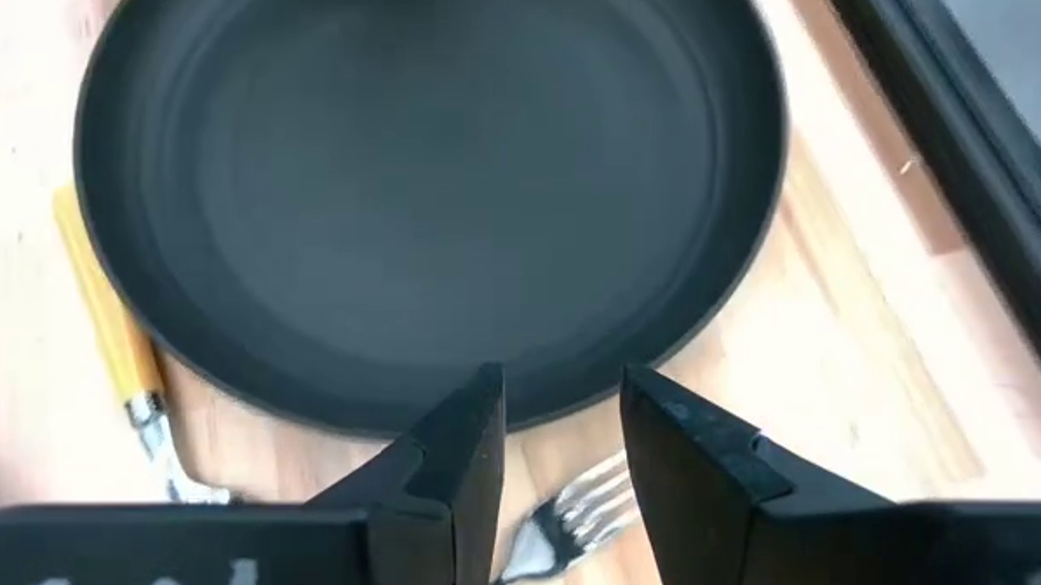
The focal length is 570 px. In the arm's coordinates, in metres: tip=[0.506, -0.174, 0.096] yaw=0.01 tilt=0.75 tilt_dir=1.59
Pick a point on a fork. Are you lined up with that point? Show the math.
Fork: at (577, 521)
Going straight down, the gripper lands at: (547, 446)
Error right in the picture ≈ 0.010 m
Error up in the picture ≈ -0.024 m
Picture right, in the arm's axes = (cos(yaw), sin(yaw)) = (cos(0.01), sin(0.01)) = (1.000, 0.010)
Picture up, in the arm's axes = (-sin(yaw), cos(yaw)) = (-0.010, 1.000)
Move = error right * picture right + error up * picture up = 0.010 * (1.000, 0.010) + (-0.024) * (-0.010, 1.000) = (0.010, -0.024) m
Target = tip + move = (0.506, -0.174) + (0.010, -0.024) = (0.516, -0.198) m
Distance to move = sqrt(0.010^2 + (-0.024)^2) = 0.026 m
Lined up (within 0.02 m)? 0.026 >= 0.02, so no
